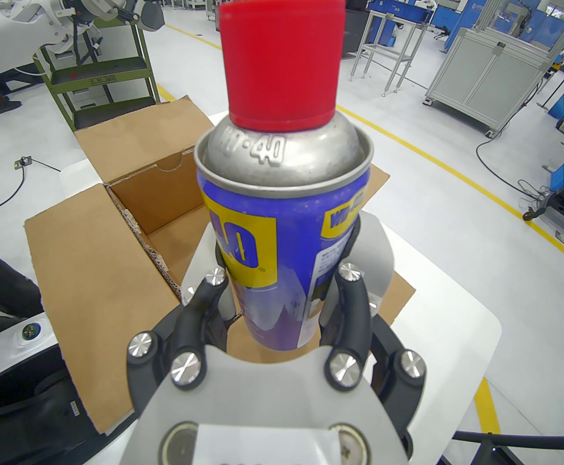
What is the distance between the surface at (498,263) and the surface at (199,42), measured point to point?
Answer:
~4.20 m.
The surface at (199,42) is how far from the camera?
Answer:
~2.93 m.
The surface at (443,371) — depth?
Answer:
~0.34 m.
From this vantage point, how far off is the surface at (390,350)?
Answer:
~0.07 m.
what is distance of the surface at (386,167) to the camera
Answer:
~1.62 m.
Which of the two, the surface at (478,154) or the surface at (135,77), is further from the camera?
Answer:
The surface at (478,154).
Estimate the distance between the camera and the surface at (498,263).
Answer:
~1.19 m.
